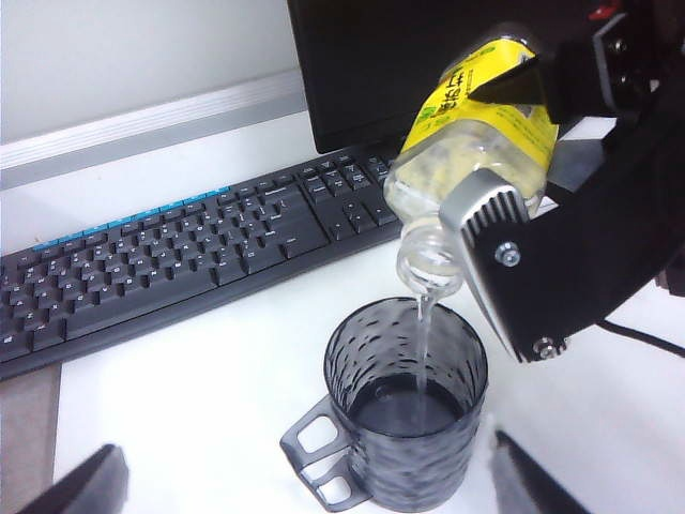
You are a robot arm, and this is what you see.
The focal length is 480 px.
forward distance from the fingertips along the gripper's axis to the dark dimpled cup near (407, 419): 16 centimeters
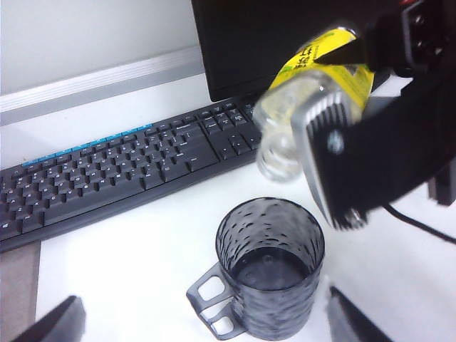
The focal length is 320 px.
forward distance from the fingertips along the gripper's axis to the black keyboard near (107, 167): 30 centimeters
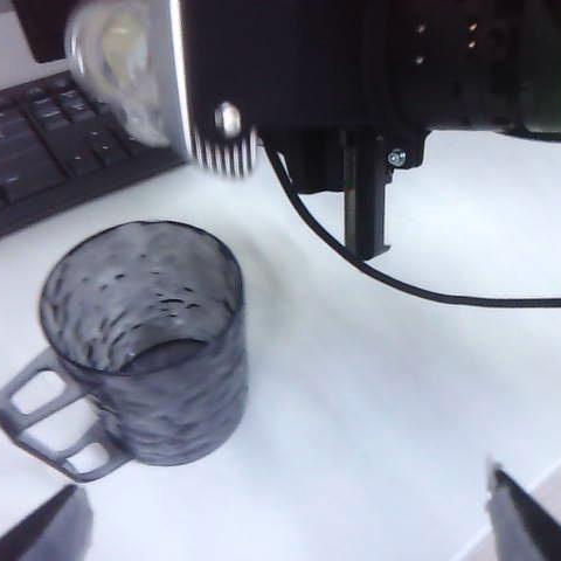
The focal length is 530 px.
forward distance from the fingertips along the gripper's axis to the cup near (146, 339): 18 centimeters
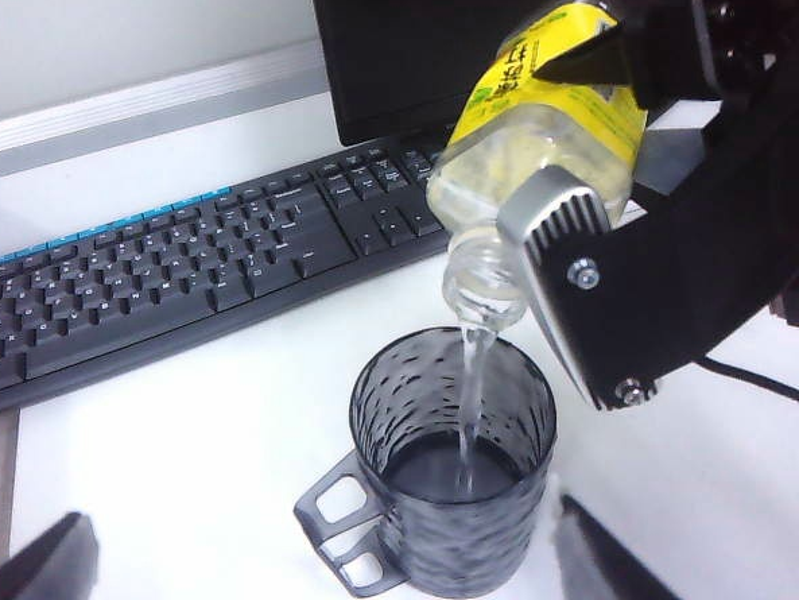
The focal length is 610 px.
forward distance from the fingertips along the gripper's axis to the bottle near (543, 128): 13 centimeters
